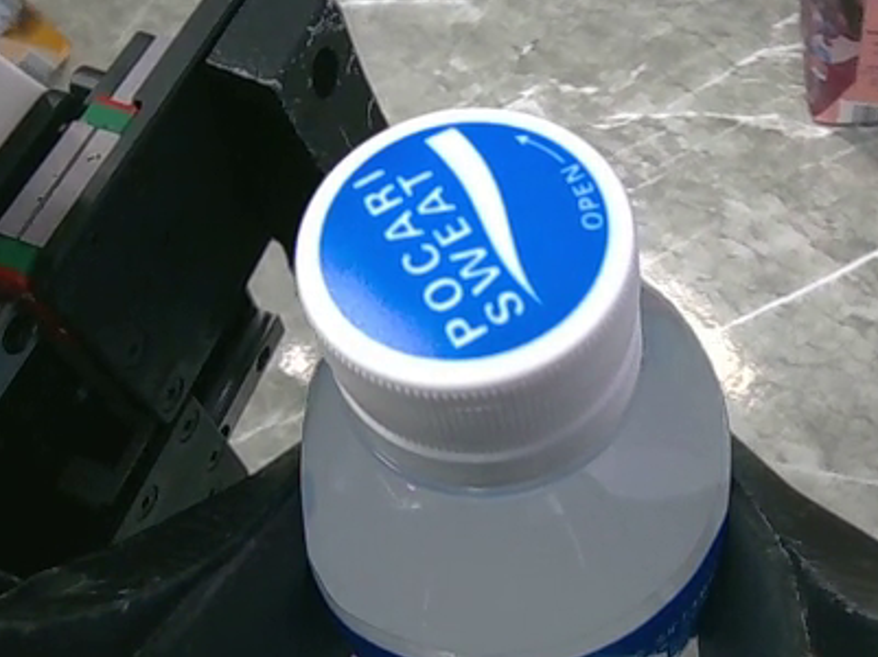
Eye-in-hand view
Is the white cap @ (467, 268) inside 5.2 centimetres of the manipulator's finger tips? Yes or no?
no
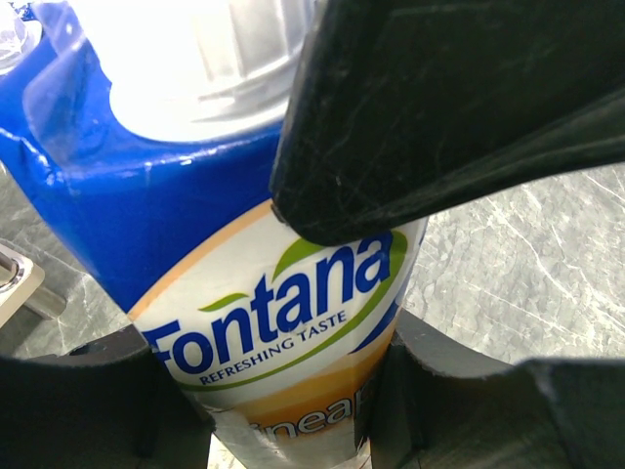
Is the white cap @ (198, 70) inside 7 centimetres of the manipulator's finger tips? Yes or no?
no
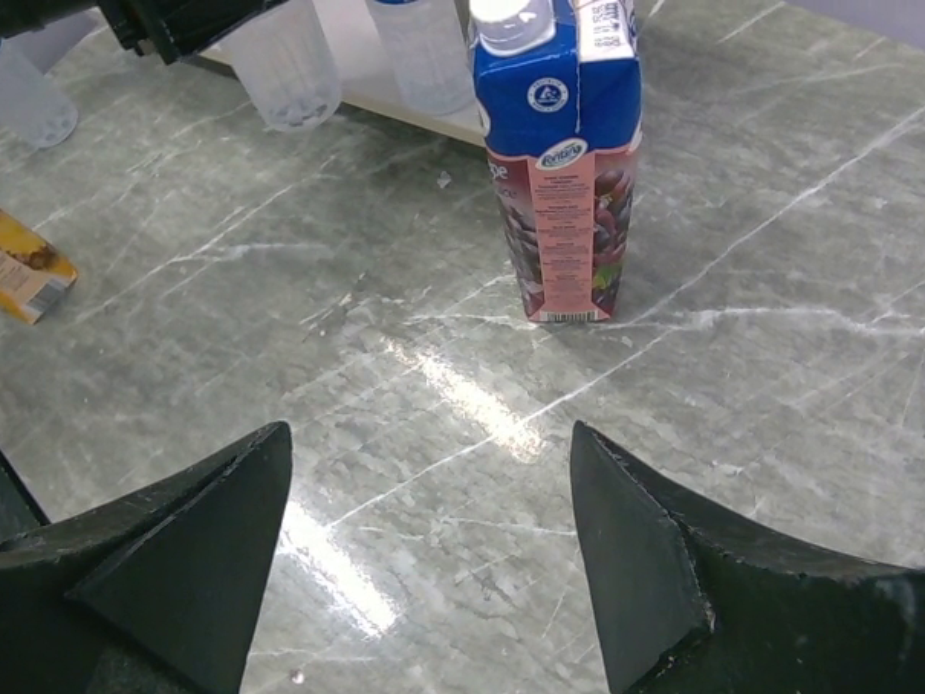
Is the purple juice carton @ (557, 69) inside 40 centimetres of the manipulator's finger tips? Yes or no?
yes
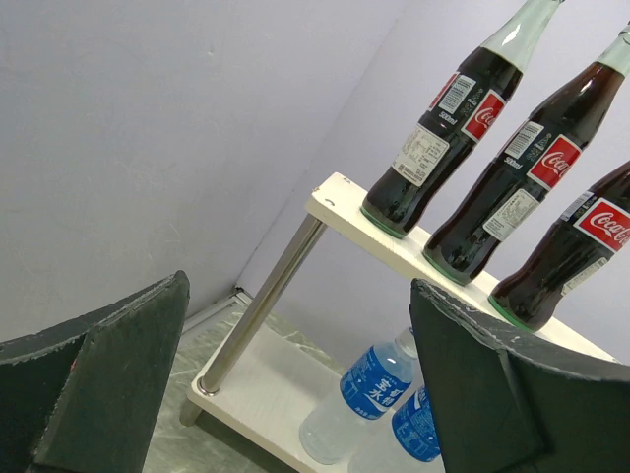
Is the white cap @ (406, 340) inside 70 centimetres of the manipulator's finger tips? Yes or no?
yes
